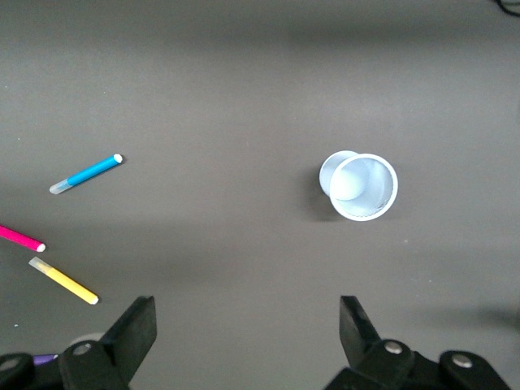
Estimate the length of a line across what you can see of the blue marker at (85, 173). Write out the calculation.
Physical size: about 13.7 cm
Edges: (50, 192), (121, 156)
Size in pixels = sqrt((121 - 50)^2 + (192 - 156)^2) = 80 px
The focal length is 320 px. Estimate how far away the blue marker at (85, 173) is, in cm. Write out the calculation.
Distance = focal length * physical size / size in pixels = 320 * 13.7 / 80 = 54.8 cm
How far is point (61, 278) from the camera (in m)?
0.55
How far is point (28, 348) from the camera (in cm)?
58.5
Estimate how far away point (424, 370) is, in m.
0.10
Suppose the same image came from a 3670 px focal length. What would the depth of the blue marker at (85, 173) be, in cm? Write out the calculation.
Distance = focal length * physical size / size in pixels = 3670 * 13.7 / 80 = 628.5 cm
